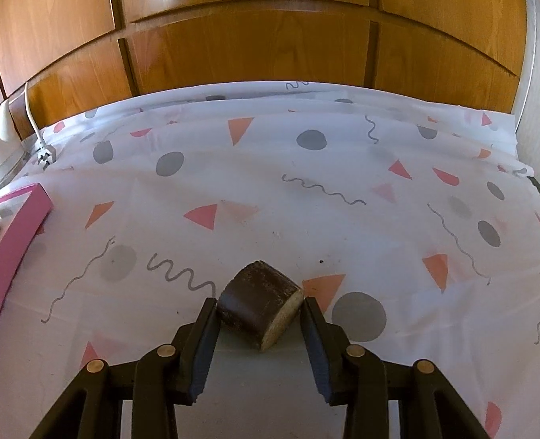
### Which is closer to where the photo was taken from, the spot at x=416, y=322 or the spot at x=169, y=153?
the spot at x=416, y=322

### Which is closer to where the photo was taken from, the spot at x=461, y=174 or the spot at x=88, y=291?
the spot at x=88, y=291

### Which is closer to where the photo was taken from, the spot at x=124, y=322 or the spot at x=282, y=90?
the spot at x=124, y=322

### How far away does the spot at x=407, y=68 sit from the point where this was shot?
29.9 centimetres

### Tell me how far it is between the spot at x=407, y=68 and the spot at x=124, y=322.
47.5 centimetres

